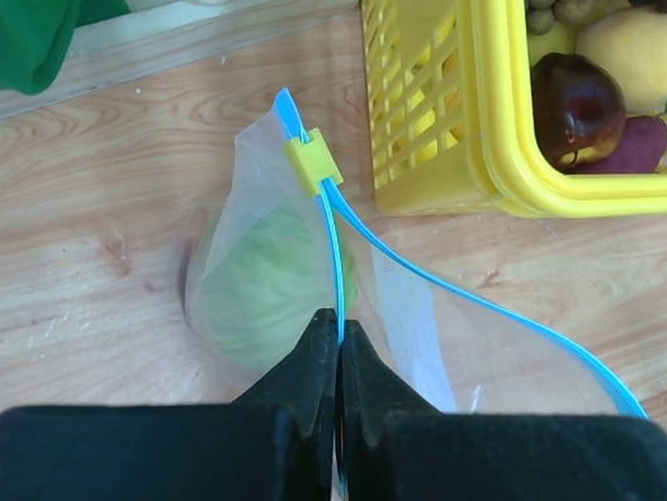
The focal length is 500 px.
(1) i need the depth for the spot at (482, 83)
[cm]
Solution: Looks like 14.7 centimetres.
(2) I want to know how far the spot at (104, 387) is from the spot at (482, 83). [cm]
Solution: Looks like 31.1 centimetres.
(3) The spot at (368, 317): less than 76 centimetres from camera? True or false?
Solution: True
